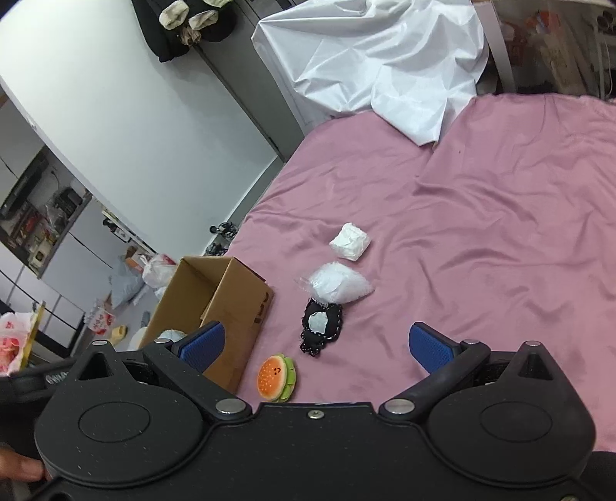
Between the white soft block near [351, 241] and the cardboard box near [206, 289], the one that comes first in depth is the white soft block.
The white soft block near [351, 241] is approximately 0.041 m in width.
